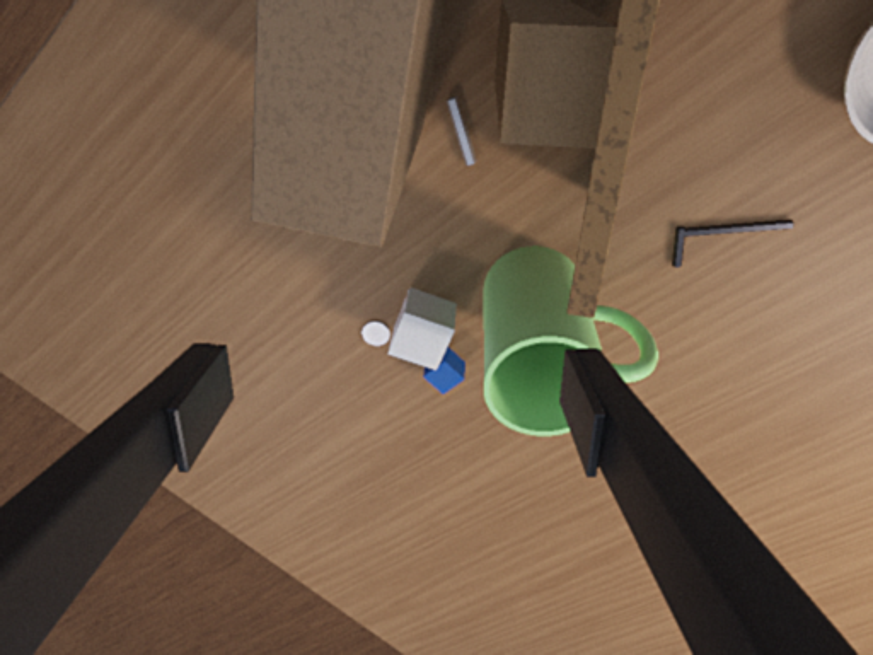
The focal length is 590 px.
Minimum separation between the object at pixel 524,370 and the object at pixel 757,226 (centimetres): 4.6 centimeters
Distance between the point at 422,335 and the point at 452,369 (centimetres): 4.5 centimeters
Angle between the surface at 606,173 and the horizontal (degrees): 13 degrees
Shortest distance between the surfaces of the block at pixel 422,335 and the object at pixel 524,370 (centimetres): 2.0 centimeters
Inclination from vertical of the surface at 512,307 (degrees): 0 degrees
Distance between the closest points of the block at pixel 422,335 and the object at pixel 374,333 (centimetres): 0.5 centimeters
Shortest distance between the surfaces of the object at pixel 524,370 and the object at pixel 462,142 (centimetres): 6.6 centimeters
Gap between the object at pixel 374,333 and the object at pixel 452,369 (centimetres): 3.3 centimeters
